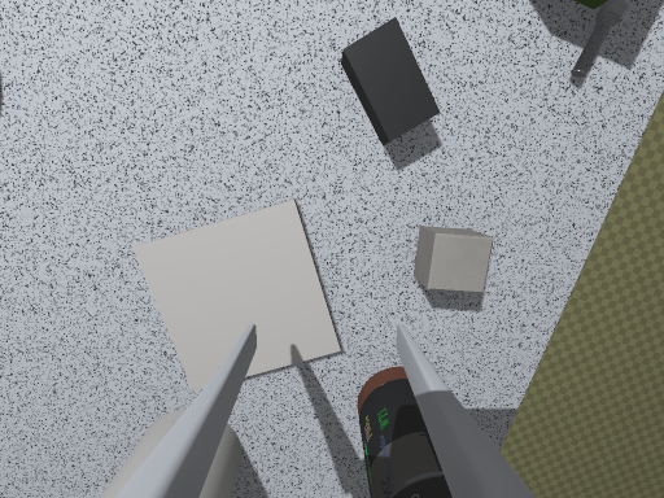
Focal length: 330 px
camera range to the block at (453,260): 189 millimetres
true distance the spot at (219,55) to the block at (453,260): 182 millimetres
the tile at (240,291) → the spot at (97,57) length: 161 millimetres
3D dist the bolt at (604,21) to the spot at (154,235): 298 millimetres
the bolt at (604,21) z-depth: 188 millimetres
